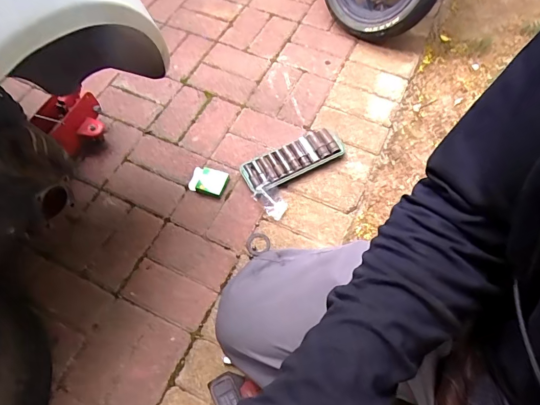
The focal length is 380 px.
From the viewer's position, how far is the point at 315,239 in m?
0.887

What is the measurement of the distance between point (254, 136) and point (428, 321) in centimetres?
79.0

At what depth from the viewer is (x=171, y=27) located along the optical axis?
3.893ft

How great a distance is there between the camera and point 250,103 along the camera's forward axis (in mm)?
1071

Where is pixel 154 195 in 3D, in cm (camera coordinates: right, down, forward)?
(-28.6, -1.8, 93.4)

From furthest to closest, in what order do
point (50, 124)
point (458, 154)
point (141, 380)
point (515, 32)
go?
point (515, 32), point (50, 124), point (141, 380), point (458, 154)

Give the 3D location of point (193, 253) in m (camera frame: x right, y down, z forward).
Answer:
(-0.175, 0.116, 0.869)

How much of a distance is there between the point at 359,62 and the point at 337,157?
38.7 centimetres

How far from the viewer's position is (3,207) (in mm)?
677

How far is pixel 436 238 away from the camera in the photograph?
1.048 ft

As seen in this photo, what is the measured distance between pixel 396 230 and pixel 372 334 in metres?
0.100

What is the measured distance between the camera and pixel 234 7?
4.181 feet

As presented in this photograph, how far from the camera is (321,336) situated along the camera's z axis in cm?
28.6

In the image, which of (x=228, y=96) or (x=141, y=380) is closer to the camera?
(x=141, y=380)

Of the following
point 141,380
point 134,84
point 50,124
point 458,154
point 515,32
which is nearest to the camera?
point 458,154

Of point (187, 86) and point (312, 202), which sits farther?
point (187, 86)

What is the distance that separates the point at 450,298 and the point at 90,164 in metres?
0.907

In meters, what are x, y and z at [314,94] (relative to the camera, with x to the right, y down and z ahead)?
(0.130, -0.317, 1.106)

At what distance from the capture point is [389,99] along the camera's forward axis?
110.4 cm

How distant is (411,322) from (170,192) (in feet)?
2.437

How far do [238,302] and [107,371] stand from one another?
1.320 ft

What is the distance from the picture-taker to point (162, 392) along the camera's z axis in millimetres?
736

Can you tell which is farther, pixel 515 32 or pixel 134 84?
pixel 515 32
